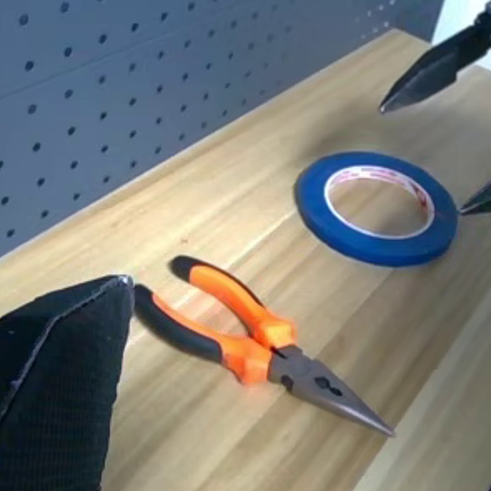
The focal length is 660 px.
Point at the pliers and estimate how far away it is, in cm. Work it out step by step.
Location: (270, 353)
Endpoints: (252, 383), (285, 320)
Apparent span = √((285 - 252)² + (383 - 320)²) = 71 px
Actual span ≈ 3.9 cm
Depth = focal length · actual span / apparent span = 660 · 3.9 / 71 = 36.3 cm
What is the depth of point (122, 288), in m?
0.10
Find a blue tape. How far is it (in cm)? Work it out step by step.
Location: (388, 252)
Endpoints: (297, 188), (455, 228)
Apparent span = √((455 - 297)² + (228 - 188)²) = 163 px
Actual span ≈ 11.4 cm
Depth = focal length · actual span / apparent span = 660 · 11.4 / 163 = 46.2 cm
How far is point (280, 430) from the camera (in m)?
0.33
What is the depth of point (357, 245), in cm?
42.8
